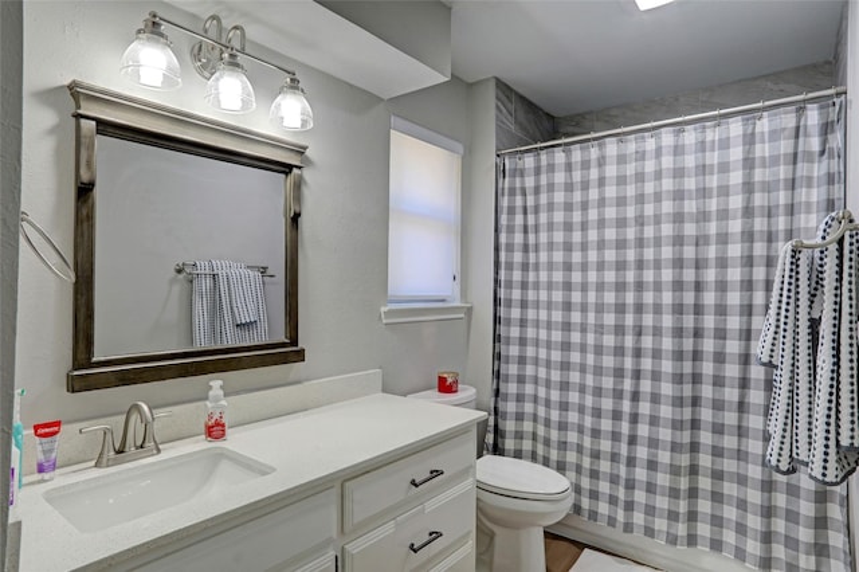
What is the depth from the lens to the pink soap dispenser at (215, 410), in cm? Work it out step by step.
Edges: (215, 379), (215, 441)
Actual size parallel to the image plane ~ 18.8 cm
Size in the image = 441 - 379 = 62 px
Focal length ~ 460 px
Distance = focal length * actual size / size in the image = 460 * 18.8 / 62 = 139.5 cm
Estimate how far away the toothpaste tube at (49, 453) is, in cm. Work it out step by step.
Edges: (47, 421), (47, 479)
Actual size parallel to the image plane ~ 14.2 cm
Size in the image = 479 - 421 = 58 px
Distance = focal length * actual size / size in the image = 460 * 14.2 / 58 = 112.6 cm
